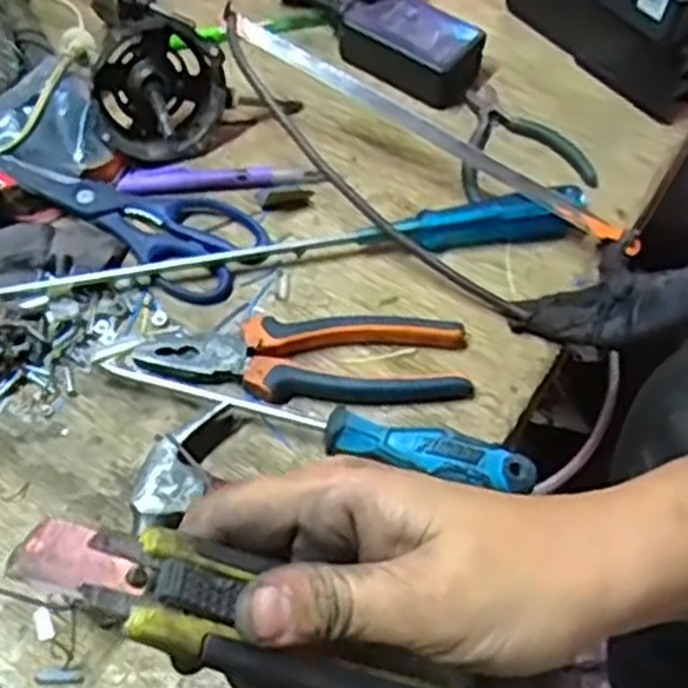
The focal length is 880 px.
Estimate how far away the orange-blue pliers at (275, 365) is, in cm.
51.7
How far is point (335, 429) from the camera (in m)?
0.472
